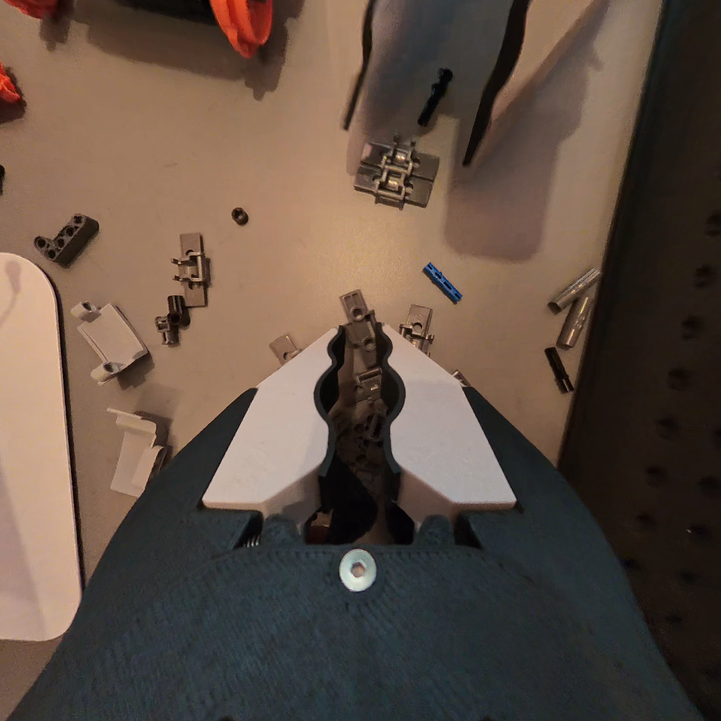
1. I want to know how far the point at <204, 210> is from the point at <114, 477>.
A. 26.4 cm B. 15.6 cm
B
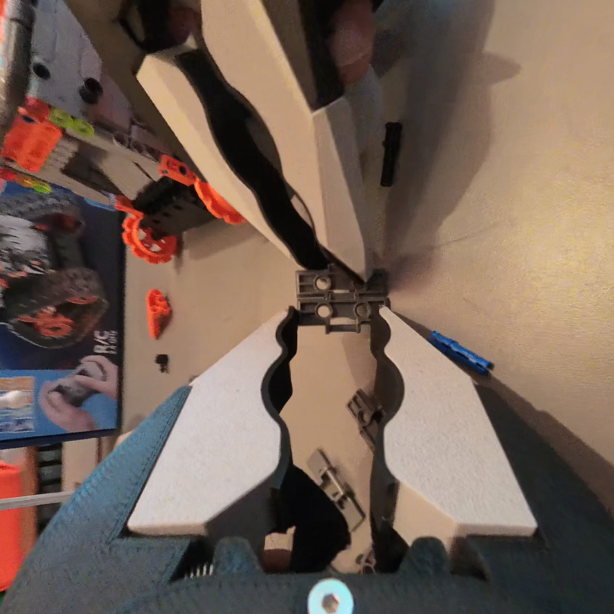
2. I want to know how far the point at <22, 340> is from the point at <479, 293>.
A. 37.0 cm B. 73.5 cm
A
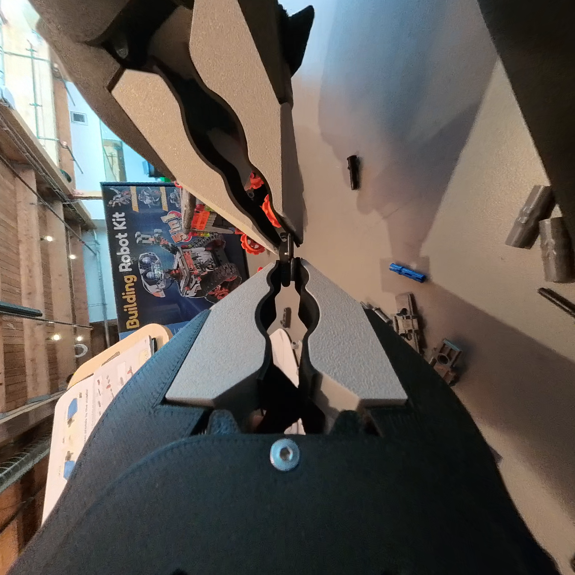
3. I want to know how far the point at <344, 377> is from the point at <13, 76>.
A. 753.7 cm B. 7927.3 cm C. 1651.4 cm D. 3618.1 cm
A
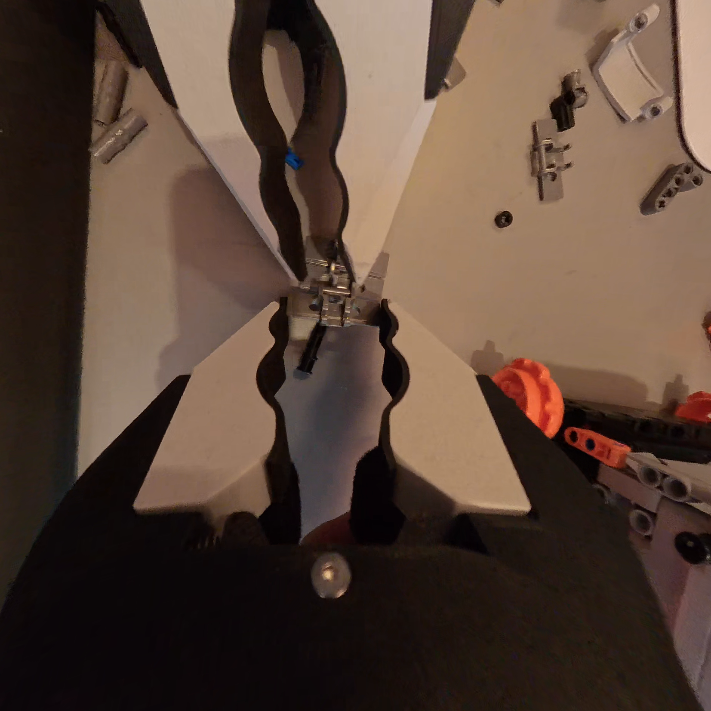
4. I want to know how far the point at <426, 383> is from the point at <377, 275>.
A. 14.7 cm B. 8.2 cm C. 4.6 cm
B
